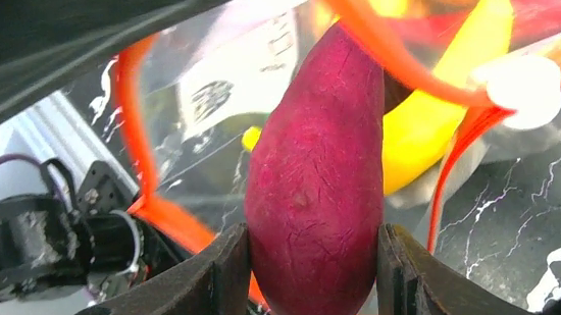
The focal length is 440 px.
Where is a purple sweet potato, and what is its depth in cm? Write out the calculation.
Location: (313, 187)
Opposite edges: (248, 182), (382, 184)
Size in the image = √((382 − 248)² + (184 − 182)²) = 134 px
Actual size ≈ 4.2 cm
Distance = focal length × actual size / size in the image = 440 × 4.2 / 134 = 13.8 cm
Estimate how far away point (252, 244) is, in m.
0.134
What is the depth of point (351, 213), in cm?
12.9
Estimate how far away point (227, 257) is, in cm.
11.1
